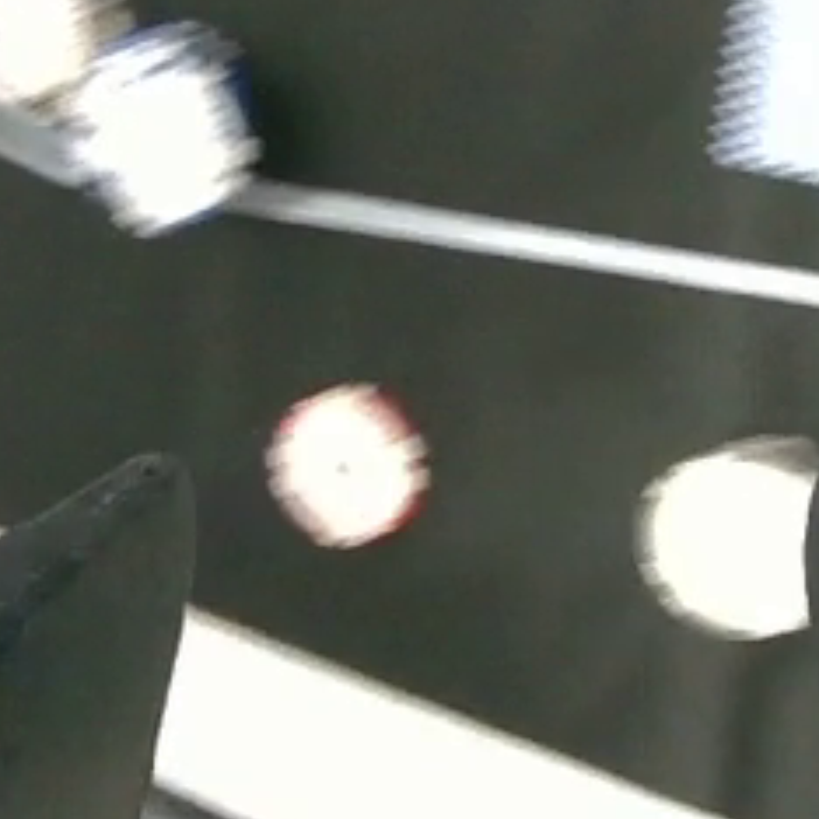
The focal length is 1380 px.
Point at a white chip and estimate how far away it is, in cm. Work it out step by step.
Location: (348, 470)
Edges: (292, 411), (403, 522)
Span in the image = √((403 - 292)² + (522 - 411)²) = 157 px
Real span ≈ 4.3 cm
Depth = focal length · real span / span in the image = 1380 · 4.3 / 157 = 37.8 cm
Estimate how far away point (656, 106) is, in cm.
29.3
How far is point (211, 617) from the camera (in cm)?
40.4
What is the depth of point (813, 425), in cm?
28.8
